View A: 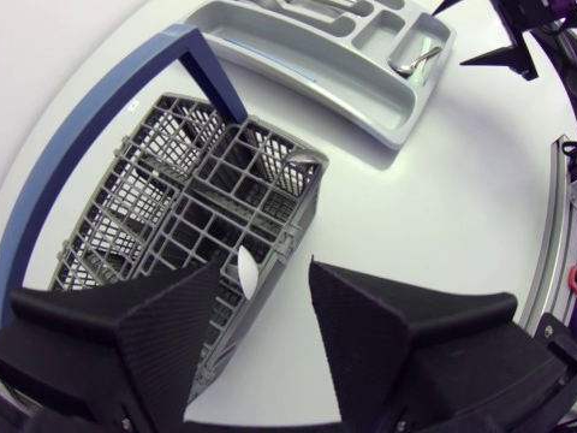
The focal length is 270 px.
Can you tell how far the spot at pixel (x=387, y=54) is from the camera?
Around 11.0 inches.
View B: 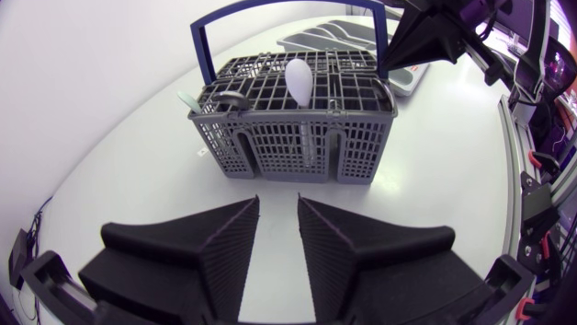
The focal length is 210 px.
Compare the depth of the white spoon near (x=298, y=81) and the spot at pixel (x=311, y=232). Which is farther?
The white spoon near (x=298, y=81).
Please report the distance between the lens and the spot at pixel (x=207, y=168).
Around 12.4 inches.
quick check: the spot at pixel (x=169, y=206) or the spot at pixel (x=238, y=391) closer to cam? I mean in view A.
The spot at pixel (x=169, y=206).
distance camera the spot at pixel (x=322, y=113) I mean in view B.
Around 7.2 inches.
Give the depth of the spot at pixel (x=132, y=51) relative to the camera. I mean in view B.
Around 16.1 inches.
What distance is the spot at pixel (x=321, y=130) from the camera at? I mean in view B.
Around 7.9 inches.
